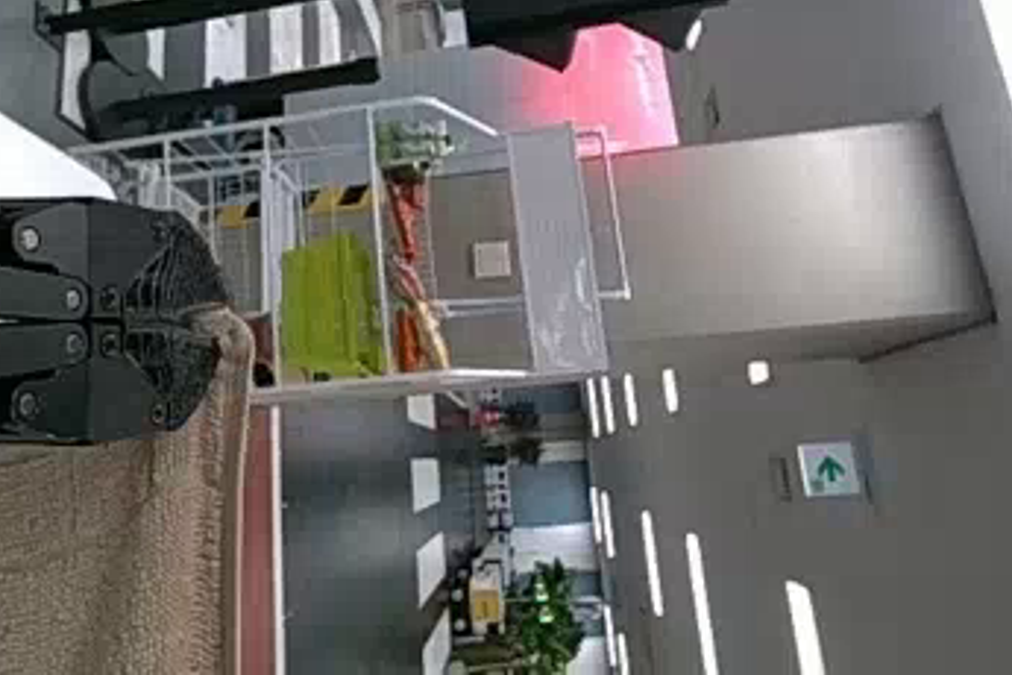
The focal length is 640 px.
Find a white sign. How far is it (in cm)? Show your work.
Pixel: (828, 462)
Endpoints: (803, 471), (855, 467)
Size in the image = √((855 − 803)² + (471 − 467)²) = 52 px
Physical size ≈ 22.2 cm
Depth = focal length × physical size ÷ size in the image = 640 × 22.2 ÷ 52 = 273.2 cm
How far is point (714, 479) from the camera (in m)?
5.126
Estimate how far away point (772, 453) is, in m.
3.836
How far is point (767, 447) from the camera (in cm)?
393.1
